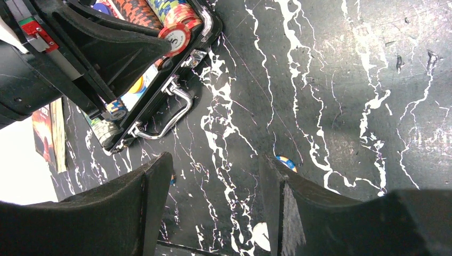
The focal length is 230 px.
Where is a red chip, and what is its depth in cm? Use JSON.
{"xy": [175, 33], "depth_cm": 23.5}
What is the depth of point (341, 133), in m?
0.232
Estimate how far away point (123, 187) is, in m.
0.087
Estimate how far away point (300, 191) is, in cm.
8.2
